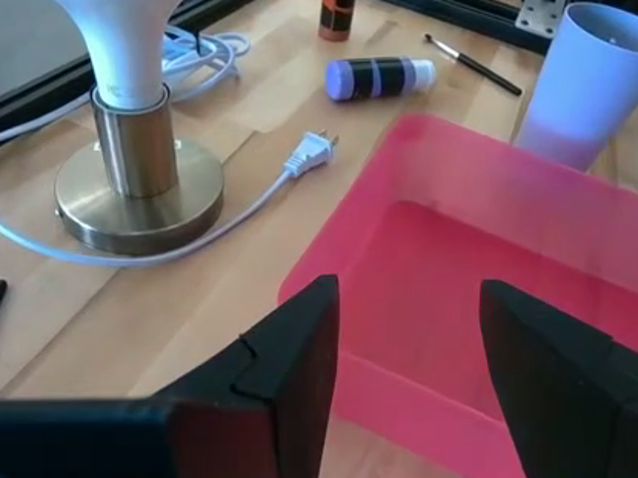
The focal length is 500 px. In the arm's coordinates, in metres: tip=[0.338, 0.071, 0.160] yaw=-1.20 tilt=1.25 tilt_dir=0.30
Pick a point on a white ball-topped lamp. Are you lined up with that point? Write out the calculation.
White ball-topped lamp: at (123, 83)
Where the gripper would land if it went straight down: below the picture
Offset right in the picture ≈ -0.124 m
Offset up in the picture ≈ 0.158 m
Picture right, in the arm's axes = (cos(yaw), sin(yaw)) = (cos(-1.20), sin(-1.20)) = (0.362, -0.932)
Picture up, in the arm's axes = (-sin(yaw), cos(yaw)) = (0.932, 0.362)
Move = offset right · picture right + offset up · picture up = -0.124 · (0.362, -0.932) + 0.158 · (0.932, 0.362) = (0.102, 0.173) m
Target = tip + move = (0.338, 0.071) + (0.102, 0.173) = (0.440, 0.244) m
Length of the move = √(0.102² + 0.173²) = 0.201 m
Lined up (within 0.02 m)? 0.201 ≥ 0.02, so no
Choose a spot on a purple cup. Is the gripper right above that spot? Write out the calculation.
Purple cup: at (592, 83)
Where the gripper would land if it went straight down: below the picture
Offset right in the picture ≈ 0.152 m
Offset up in the picture ≈ 0.241 m
Picture right, in the arm's axes = (cos(yaw), sin(yaw)) = (cos(-1.20), sin(-1.20)) = (0.362, -0.932)
Picture up, in the arm's axes = (-sin(yaw), cos(yaw)) = (0.932, 0.362)
Move = offset right · picture right + offset up · picture up = 0.152 · (0.362, -0.932) + 0.241 · (0.932, 0.362) = (0.280, -0.054) m
Target = tip + move = (0.338, 0.071) + (0.280, -0.054) = (0.618, 0.017) m
Length of the move = √(0.280² + (-0.054)²) = 0.285 m
Lined up (within 0.02 m)? 0.285 ≥ 0.02, so no
